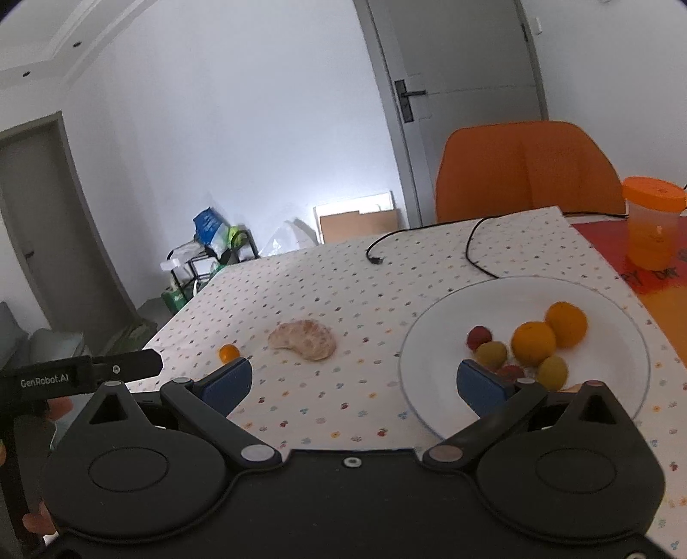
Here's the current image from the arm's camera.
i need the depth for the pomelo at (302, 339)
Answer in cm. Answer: about 35.2 centimeters
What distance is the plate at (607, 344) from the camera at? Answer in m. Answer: about 0.206 meters
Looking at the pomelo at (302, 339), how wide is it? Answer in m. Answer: about 0.044 meters
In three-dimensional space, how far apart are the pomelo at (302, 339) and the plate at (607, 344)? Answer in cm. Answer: about 30.9 centimeters
